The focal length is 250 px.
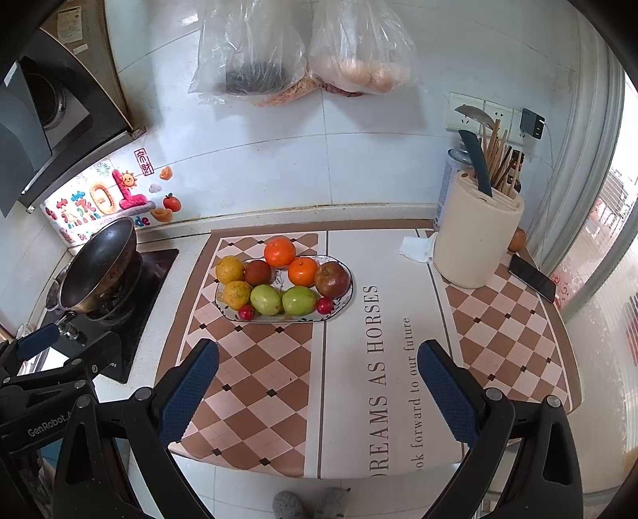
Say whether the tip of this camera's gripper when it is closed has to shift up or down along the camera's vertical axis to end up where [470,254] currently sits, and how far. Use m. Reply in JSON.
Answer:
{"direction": "up", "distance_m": 0.067}

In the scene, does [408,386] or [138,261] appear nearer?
[408,386]

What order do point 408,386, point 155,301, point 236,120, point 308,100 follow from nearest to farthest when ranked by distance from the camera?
point 408,386
point 308,100
point 236,120
point 155,301

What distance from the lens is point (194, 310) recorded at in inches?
19.50

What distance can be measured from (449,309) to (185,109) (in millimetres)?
702

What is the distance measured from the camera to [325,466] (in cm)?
28.4

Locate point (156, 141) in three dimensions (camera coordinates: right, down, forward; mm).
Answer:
(-395, -319, 448)

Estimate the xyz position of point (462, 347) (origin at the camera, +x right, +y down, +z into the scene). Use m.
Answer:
(0.265, 0.140, 0.380)

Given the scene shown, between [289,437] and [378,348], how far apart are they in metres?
0.213

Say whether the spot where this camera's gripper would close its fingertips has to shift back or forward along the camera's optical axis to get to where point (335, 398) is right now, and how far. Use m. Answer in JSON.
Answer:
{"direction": "forward", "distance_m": 0.228}

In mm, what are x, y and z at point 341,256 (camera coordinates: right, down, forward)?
(54, -34, 556)

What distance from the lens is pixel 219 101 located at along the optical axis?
0.394 m

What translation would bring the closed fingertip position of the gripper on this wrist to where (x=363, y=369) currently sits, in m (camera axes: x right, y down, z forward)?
(0.076, 0.128, 0.255)

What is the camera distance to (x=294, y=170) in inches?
21.23

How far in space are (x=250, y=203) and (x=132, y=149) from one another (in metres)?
0.379

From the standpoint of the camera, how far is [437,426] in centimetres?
29.9

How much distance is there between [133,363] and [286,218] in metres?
0.527

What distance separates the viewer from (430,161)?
1.627 ft

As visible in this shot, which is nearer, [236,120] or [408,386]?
[408,386]

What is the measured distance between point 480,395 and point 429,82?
534mm

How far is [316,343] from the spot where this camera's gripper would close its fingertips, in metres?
0.309

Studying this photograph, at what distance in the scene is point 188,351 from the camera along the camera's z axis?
0.430 m

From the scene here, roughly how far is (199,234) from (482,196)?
0.716m

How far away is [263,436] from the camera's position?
0.322 m

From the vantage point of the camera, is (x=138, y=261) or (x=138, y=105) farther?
(x=138, y=261)

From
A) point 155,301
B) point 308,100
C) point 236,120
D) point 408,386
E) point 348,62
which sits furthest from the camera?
point 155,301

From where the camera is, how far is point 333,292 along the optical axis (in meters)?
0.436
